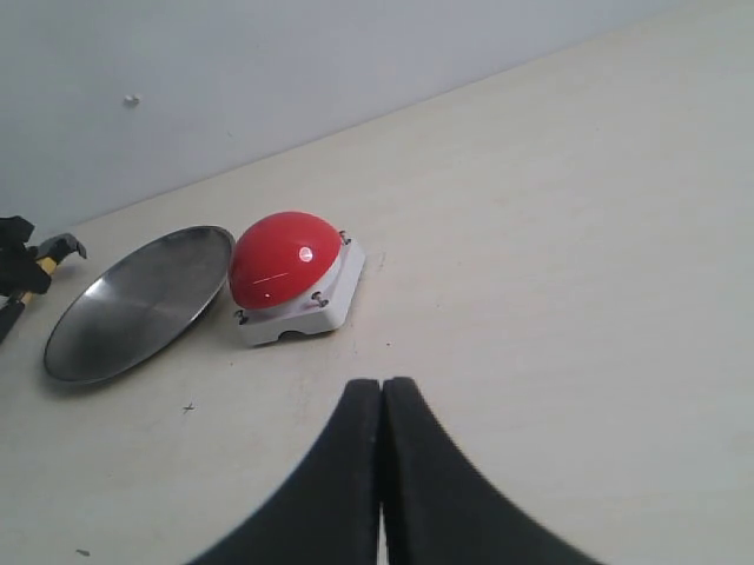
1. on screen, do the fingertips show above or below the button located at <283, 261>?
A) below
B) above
A
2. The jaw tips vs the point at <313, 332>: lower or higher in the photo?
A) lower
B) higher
A
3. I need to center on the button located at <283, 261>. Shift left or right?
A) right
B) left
B
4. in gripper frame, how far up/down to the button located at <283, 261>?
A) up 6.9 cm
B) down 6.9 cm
B
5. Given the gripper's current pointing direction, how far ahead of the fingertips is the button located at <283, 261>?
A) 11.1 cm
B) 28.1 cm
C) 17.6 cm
B
